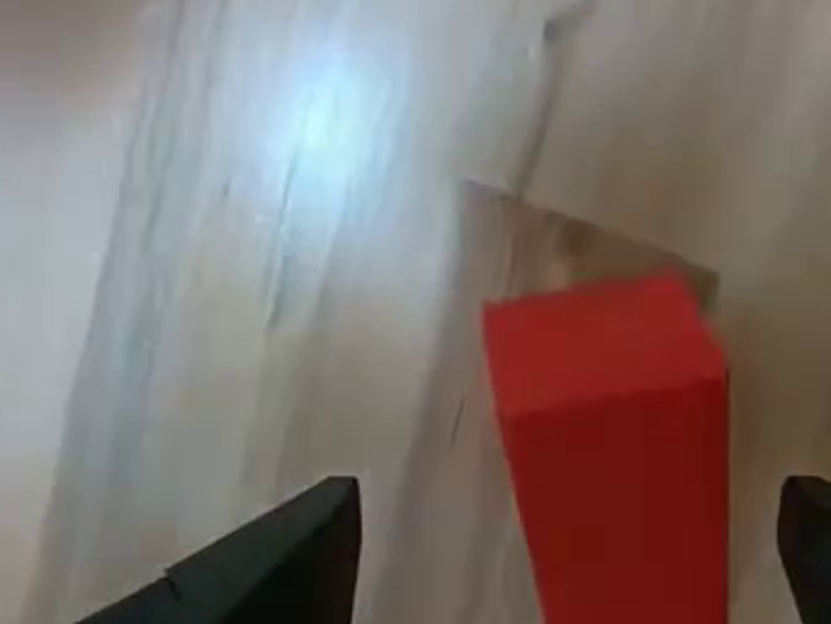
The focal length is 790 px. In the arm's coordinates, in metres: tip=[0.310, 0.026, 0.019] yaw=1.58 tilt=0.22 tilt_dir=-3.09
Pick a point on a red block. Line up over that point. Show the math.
Red block: pixel (608, 477)
Going straight down, the gripper lands at: (568, 522)
Offset right in the picture ≈ 0.004 m
Offset up in the picture ≈ 0.009 m
Picture right, in the arm's axes = (cos(yaw), sin(yaw)) = (cos(1.58), sin(1.58)) = (-0.009, 1.000)
Picture up, in the arm's axes = (-sin(yaw), cos(yaw)) = (-1.000, -0.009)
Move = offset right × picture right + offset up × picture up = 0.004 × (-0.009, 1.000) + 0.009 × (-1.000, -0.009) = (-0.009, 0.004) m
Goal = tip + move = (0.310, 0.026) + (-0.009, 0.004) = (0.301, 0.030) m
Length of the move = √((-0.009)² + 0.004²) = 0.010 m
Lined up already (within 0.02 m)? 0.010 < 0.02, so yes
